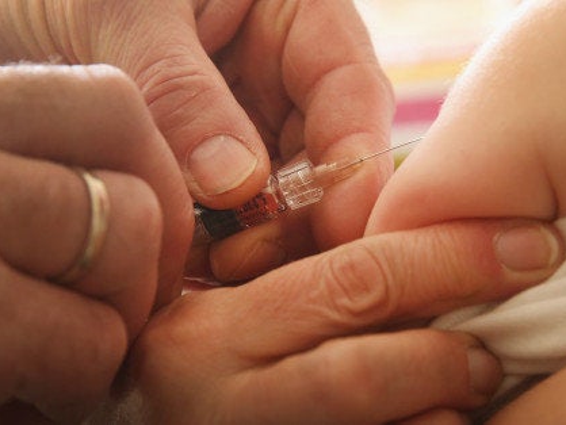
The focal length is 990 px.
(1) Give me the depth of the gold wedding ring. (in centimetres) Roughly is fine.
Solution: 18cm
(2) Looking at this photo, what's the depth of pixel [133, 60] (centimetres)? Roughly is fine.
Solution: 26cm
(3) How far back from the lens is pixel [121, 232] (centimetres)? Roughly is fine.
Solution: 18cm
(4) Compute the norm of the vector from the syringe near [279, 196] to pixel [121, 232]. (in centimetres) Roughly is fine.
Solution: 8cm
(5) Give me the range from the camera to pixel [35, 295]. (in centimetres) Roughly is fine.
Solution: 17cm
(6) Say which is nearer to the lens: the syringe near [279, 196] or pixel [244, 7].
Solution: The syringe near [279, 196]
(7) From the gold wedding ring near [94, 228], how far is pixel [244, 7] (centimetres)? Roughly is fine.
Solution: 15cm
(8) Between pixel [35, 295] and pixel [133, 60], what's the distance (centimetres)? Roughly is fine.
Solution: 11cm
